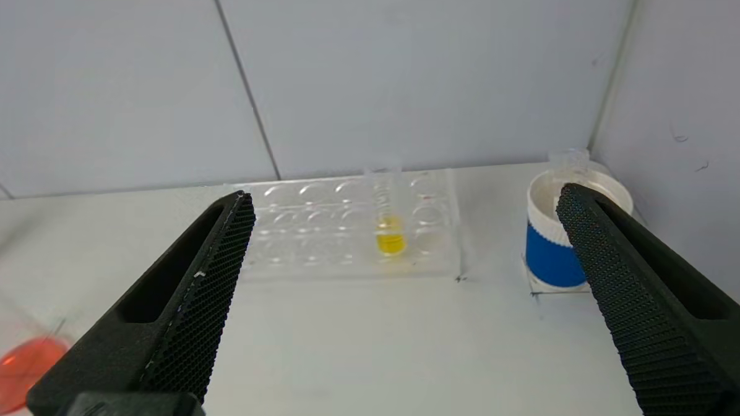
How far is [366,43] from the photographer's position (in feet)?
1.38

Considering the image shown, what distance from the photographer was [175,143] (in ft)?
1.69

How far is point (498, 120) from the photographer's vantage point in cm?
47.7

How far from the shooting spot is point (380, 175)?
1.695 feet

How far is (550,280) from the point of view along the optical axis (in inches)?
13.82

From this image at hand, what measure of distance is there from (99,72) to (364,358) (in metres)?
0.42

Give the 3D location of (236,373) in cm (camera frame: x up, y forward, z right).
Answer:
(-14.0, 33.8, -11.3)

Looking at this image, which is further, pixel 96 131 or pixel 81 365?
pixel 96 131

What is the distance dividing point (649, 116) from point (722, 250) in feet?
0.49

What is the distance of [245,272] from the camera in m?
0.42

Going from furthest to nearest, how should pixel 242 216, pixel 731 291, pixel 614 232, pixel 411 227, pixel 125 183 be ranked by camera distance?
pixel 125 183 → pixel 411 227 → pixel 731 291 → pixel 242 216 → pixel 614 232

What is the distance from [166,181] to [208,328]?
20.93 inches

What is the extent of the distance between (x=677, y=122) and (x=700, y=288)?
344 mm

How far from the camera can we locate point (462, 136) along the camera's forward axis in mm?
493

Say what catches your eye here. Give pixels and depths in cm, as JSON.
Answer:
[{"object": "matching cup", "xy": [547, 254], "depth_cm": 33.1}, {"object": "yellow tube", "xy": [389, 235], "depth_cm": 36.6}]

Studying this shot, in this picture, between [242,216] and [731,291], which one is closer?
[242,216]

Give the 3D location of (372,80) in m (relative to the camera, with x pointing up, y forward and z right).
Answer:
(0.141, 0.448, 0.003)

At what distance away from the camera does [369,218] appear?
1.445 feet
